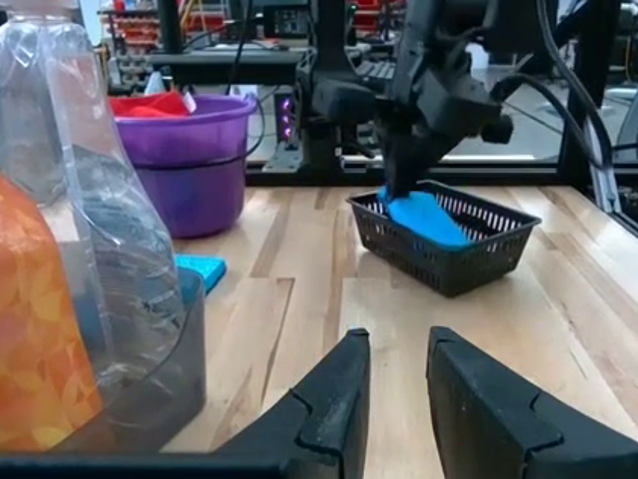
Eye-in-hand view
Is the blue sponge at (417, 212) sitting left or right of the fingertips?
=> From what I can see, right.
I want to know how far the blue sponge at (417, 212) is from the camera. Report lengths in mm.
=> Roughly 467 mm.
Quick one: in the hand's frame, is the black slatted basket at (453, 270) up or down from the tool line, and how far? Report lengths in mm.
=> Shift 90 mm down.
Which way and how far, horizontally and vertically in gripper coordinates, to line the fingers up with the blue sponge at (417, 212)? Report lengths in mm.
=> You'd move 47 mm right and 60 mm down.
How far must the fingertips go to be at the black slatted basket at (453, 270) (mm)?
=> 306 mm in a straight line.
